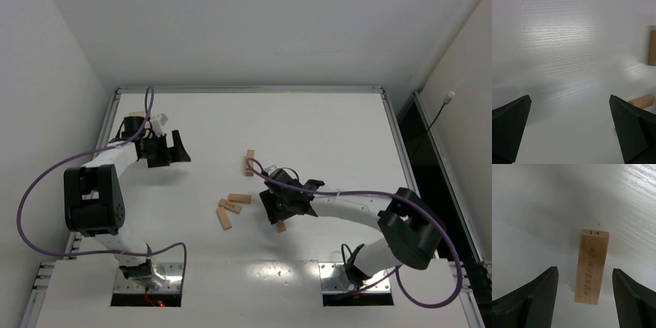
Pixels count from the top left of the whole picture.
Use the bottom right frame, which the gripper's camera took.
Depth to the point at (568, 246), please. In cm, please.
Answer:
Looks like 17 centimetres.
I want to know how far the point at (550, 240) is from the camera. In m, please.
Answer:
Roughly 0.17 metres from the viewpoint.
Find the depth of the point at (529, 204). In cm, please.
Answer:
Looks like 16 centimetres.
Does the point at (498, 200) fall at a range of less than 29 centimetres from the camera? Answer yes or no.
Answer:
Yes.
